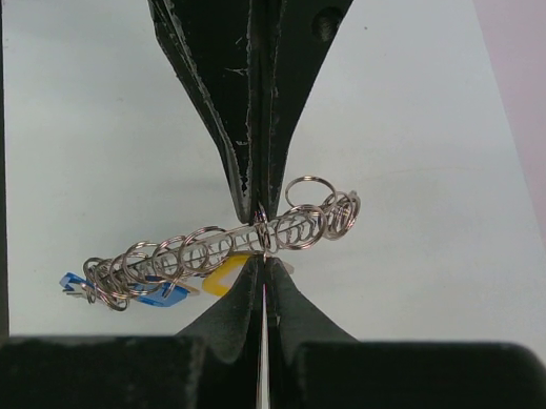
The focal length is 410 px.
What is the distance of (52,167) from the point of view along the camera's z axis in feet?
1.148

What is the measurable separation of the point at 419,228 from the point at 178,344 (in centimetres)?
52.5

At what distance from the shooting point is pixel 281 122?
0.388 feet

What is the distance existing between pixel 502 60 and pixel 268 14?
725 mm

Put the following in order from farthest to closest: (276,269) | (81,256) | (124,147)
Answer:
(124,147) → (81,256) → (276,269)

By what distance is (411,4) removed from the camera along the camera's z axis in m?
0.641

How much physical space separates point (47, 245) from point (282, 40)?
0.308 m

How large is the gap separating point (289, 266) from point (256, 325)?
1.108ft

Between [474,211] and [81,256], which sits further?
[474,211]

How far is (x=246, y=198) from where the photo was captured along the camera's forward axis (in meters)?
0.139

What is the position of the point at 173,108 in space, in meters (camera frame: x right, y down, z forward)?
(-0.100, -0.096, 0.415)

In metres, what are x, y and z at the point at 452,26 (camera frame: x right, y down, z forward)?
(0.292, -0.288, 0.675)

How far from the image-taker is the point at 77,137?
0.366 meters

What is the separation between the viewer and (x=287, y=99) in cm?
11.3

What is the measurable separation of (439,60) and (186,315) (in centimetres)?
53.5

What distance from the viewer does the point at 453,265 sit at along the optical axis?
53.2 cm

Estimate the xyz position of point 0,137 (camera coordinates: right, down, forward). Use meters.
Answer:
(-0.228, -0.056, 0.340)

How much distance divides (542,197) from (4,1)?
0.727 metres

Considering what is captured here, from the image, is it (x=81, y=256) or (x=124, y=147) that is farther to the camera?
(x=124, y=147)

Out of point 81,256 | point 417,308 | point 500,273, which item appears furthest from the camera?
point 500,273

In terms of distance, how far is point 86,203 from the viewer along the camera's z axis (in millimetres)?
354

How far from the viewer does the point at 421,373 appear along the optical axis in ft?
0.106

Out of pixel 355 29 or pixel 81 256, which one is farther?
pixel 355 29
